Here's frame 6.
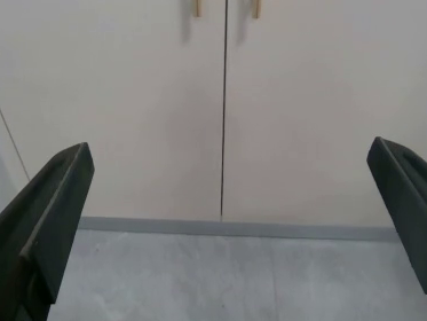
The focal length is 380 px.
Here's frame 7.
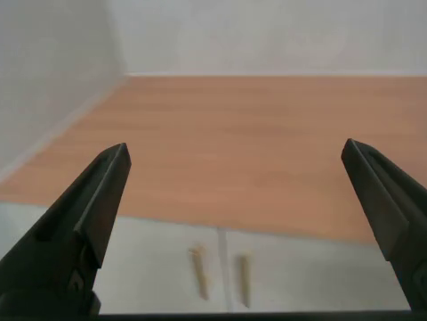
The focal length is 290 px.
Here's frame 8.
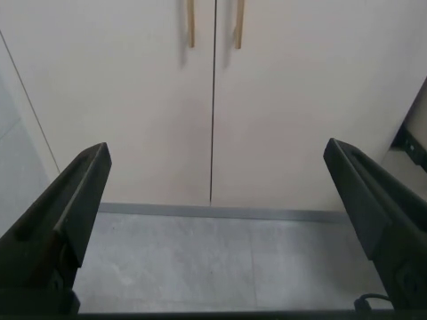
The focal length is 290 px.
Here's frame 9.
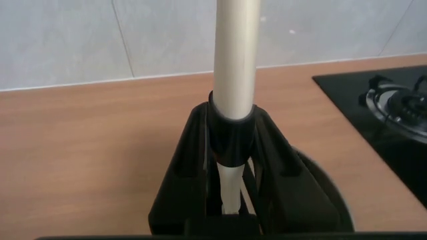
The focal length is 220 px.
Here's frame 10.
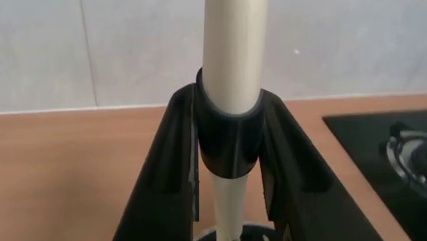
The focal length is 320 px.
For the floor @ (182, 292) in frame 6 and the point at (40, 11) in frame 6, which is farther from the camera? the floor @ (182, 292) in frame 6
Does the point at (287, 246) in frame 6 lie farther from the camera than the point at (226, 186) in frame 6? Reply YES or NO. YES
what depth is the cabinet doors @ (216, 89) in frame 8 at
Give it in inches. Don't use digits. twenty-five inches
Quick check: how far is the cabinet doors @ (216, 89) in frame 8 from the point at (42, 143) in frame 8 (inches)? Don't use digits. eighteen inches
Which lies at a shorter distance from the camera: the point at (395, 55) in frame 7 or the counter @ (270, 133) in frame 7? the counter @ (270, 133) in frame 7
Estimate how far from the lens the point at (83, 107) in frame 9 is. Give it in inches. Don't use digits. twenty inches
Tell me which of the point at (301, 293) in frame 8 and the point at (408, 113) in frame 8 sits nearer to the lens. the point at (408, 113) in frame 8
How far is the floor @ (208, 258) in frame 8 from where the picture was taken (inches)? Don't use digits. thirty-five inches
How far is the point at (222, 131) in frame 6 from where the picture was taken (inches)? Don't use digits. twenty-eight inches
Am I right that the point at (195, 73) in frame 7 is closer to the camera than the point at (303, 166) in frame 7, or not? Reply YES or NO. NO
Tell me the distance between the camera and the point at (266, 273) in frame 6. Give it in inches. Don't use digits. thirty-six inches
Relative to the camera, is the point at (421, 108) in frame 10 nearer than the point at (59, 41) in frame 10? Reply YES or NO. NO
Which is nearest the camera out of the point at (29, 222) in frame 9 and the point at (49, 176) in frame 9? the point at (29, 222) in frame 9
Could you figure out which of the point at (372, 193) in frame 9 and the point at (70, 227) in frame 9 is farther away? the point at (372, 193) in frame 9
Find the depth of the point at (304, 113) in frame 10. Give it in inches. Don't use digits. thirty-one inches
